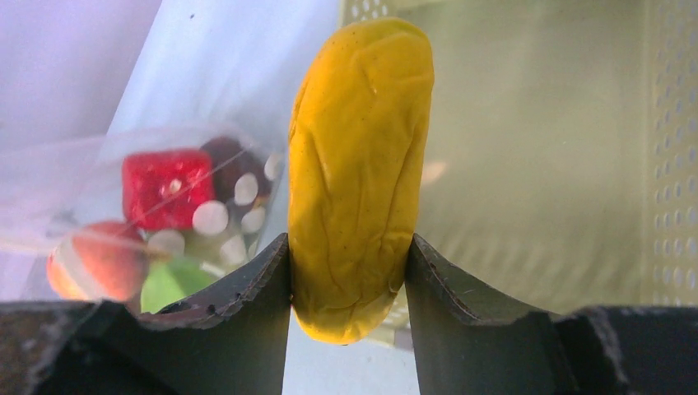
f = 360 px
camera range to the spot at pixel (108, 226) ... 26 cm.
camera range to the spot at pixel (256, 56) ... 42 cm.
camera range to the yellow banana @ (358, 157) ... 11 cm.
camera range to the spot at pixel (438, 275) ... 9 cm.
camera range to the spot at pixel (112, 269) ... 23 cm.
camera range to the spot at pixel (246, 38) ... 43 cm.
